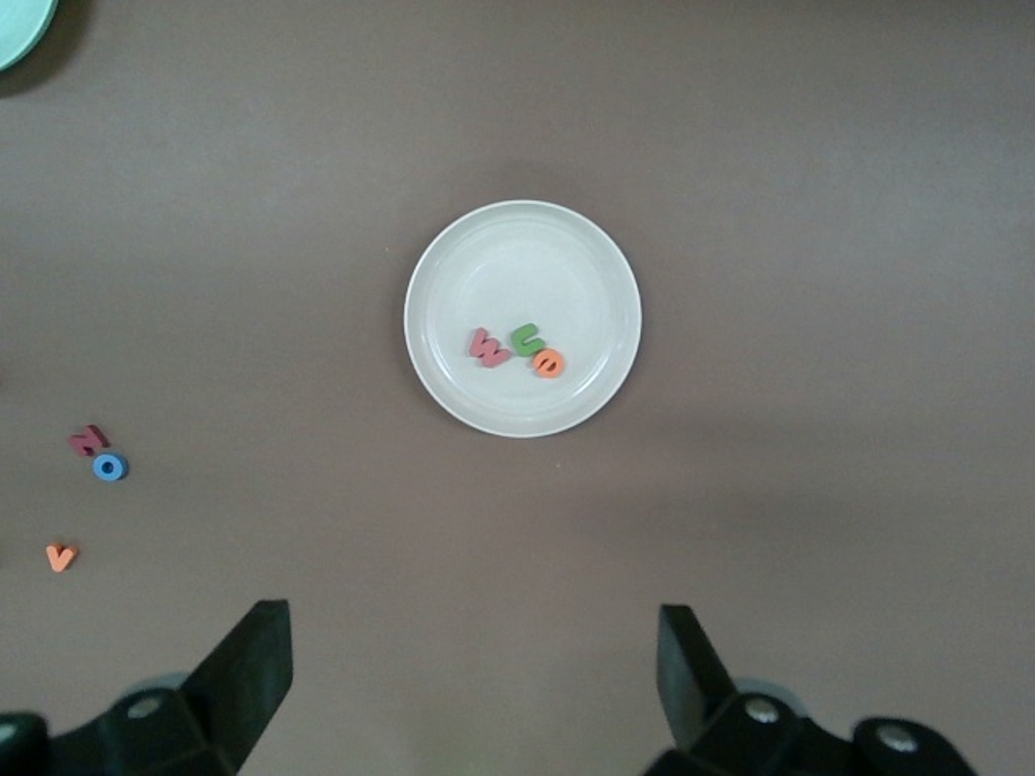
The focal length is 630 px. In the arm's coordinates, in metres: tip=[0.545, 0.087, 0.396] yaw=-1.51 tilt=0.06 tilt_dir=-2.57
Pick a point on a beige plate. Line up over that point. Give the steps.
Beige plate: at (485, 261)
Where the gripper would land: (491, 383)
Offset right in the picture ~ -0.002 m
Offset up in the picture ~ 0.105 m
Picture right, in the arm's axes = (cos(yaw), sin(yaw)) = (cos(-1.51), sin(-1.51)) = (0.061, -0.998)
Picture up, in the arm's axes = (-sin(yaw), cos(yaw)) = (0.998, 0.061)
Move = offset right * picture right + offset up * picture up = -0.002 * (0.061, -0.998) + 0.105 * (0.998, 0.061) = (0.105, 0.008) m
Goal = tip + move = (0.545, 0.087) + (0.105, 0.008) = (0.650, 0.095) m
Length of the move = sqrt(0.105**2 + 0.008**2) = 0.105 m
Lined up to begin with (within 0.02 m)? 0.105 >= 0.02, so no
